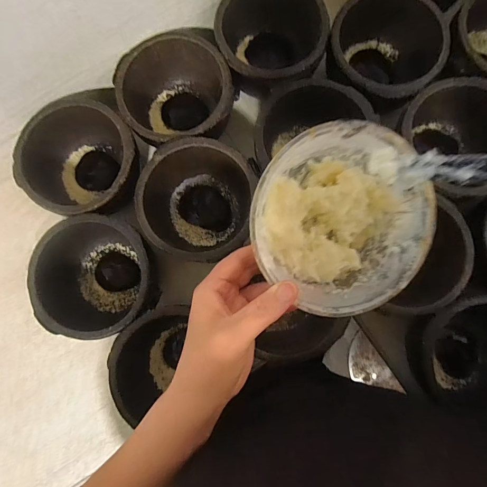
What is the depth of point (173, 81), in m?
0.415
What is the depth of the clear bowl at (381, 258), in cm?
26.7
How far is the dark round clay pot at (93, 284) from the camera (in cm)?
43.2
